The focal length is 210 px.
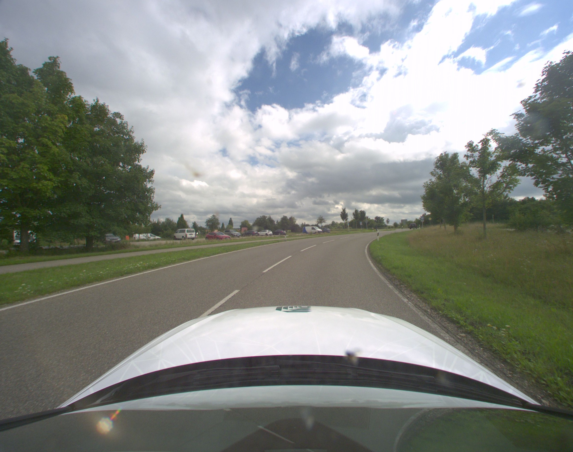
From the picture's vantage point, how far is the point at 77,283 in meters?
5.42

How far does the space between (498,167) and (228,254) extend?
1677 cm

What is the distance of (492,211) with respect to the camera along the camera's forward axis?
49.2 m

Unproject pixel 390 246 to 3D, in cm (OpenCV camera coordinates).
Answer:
(705, 148, 1504)

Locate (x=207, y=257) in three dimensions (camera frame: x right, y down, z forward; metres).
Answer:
(-4.00, 1.54, 10.39)

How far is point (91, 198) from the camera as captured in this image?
1413cm

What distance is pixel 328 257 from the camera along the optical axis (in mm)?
10242

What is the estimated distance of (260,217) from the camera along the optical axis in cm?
5952

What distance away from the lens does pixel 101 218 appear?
44.8 feet

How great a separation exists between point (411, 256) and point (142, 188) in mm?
17259

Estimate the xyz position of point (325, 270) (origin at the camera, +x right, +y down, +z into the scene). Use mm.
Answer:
(1209, 1553, 7411)

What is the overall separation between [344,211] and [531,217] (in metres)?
57.4

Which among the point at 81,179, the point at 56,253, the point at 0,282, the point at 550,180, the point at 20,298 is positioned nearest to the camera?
the point at 20,298

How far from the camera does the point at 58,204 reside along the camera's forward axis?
1374 cm

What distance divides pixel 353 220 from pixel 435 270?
64.8 meters

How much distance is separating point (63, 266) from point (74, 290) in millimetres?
4705

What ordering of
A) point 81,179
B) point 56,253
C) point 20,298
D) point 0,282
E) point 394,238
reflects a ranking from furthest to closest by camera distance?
point 394,238 > point 56,253 > point 81,179 > point 0,282 > point 20,298

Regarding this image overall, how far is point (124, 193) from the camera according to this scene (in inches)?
589

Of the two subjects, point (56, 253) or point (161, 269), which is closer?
point (161, 269)

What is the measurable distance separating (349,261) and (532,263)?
5.50m

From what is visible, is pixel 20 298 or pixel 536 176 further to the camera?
pixel 536 176

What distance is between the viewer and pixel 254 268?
7.56 m
